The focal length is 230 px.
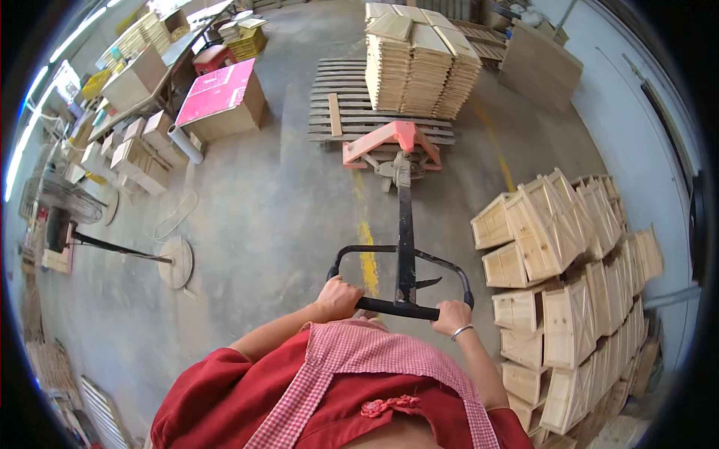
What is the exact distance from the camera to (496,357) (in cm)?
120.7

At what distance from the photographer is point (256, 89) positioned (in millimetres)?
1467

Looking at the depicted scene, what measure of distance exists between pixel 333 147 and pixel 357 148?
1.104 ft

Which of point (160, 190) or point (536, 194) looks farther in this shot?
point (160, 190)

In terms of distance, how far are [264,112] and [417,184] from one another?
1268 millimetres

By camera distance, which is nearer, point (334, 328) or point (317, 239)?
point (334, 328)

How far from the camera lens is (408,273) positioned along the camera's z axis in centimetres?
57.6

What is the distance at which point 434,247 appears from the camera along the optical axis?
140.0cm

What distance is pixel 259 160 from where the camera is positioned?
1518mm

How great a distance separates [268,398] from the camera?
0.507 ft

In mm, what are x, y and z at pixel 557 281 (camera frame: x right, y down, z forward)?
(1167, 308, 926)

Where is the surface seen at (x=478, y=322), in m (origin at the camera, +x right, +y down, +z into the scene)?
(0.805, 0.619, 1.263)

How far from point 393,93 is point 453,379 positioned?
151.5 centimetres

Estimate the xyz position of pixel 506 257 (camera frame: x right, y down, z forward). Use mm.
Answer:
(834, 159, 1068)

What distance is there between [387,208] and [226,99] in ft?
4.326

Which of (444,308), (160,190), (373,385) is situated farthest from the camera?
(160,190)

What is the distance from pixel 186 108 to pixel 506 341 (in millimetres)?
2723

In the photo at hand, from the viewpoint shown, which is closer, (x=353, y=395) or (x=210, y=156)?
(x=353, y=395)

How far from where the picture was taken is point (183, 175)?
56.55 inches

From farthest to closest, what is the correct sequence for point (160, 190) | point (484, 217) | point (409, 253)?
1. point (160, 190)
2. point (484, 217)
3. point (409, 253)

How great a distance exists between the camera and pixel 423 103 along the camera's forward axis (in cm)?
136.0

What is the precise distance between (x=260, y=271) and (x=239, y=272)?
0.139 m

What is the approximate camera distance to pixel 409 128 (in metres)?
1.070
